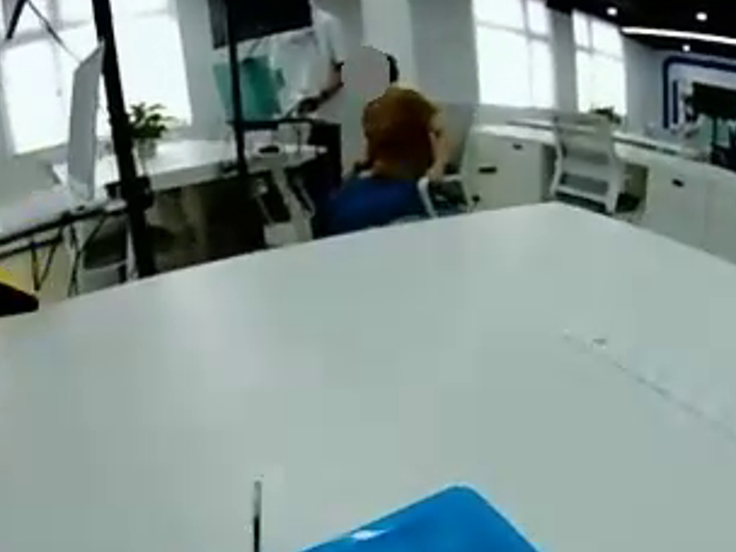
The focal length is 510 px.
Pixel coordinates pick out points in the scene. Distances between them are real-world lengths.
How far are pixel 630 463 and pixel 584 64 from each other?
6.947m

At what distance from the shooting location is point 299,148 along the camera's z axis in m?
2.270

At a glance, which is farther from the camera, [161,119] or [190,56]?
[190,56]

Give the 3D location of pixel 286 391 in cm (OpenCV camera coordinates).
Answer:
(-6.6, 9.6, 41.2)

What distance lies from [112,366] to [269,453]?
8.41 inches

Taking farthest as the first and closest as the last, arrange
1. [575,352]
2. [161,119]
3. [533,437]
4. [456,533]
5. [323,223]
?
[161,119]
[323,223]
[575,352]
[533,437]
[456,533]

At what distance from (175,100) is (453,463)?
4276 millimetres

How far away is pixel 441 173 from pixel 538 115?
4.028 metres

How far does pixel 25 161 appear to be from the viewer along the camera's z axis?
3.311m

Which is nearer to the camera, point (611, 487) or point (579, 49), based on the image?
point (611, 487)

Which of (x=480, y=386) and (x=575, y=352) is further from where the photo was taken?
(x=575, y=352)

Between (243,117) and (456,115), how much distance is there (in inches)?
40.66

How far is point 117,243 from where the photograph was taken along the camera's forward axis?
1996mm

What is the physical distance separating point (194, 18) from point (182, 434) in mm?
4404

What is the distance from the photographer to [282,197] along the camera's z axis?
2.454 meters

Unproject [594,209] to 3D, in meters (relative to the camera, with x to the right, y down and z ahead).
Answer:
(1.324, -0.412, 2.746)

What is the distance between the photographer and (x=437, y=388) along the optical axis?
418 millimetres

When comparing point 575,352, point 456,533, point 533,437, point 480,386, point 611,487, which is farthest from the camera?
point 575,352

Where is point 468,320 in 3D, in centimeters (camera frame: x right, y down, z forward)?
(10.9, 4.6, 54.3)

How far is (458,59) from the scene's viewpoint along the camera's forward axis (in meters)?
4.000

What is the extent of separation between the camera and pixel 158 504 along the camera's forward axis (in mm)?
279

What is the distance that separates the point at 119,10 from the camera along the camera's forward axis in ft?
11.324

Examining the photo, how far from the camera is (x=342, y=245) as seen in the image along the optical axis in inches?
31.47
